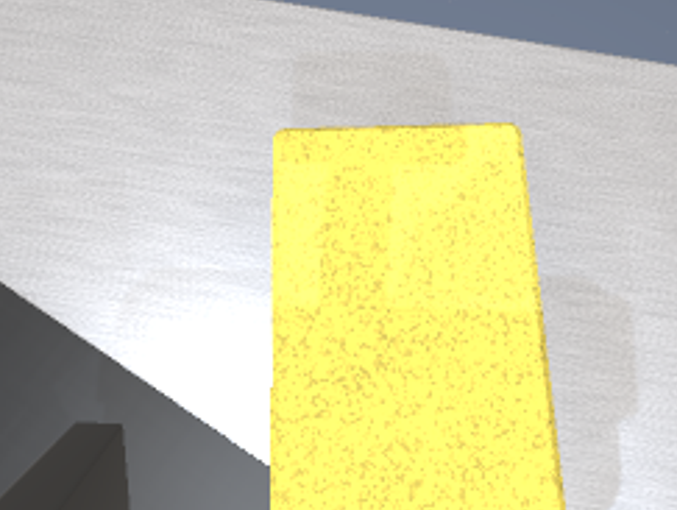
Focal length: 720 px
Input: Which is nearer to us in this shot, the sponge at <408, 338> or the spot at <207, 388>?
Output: the sponge at <408, 338>
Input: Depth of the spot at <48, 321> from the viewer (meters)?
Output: ~0.221 m
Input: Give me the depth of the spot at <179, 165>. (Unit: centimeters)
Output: ~23.5 cm
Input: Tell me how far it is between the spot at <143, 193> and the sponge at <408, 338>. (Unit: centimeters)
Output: ~10.5 cm
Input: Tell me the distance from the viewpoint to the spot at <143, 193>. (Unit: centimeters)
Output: ~23.3 cm
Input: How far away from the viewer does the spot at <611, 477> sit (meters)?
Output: ~0.201 m
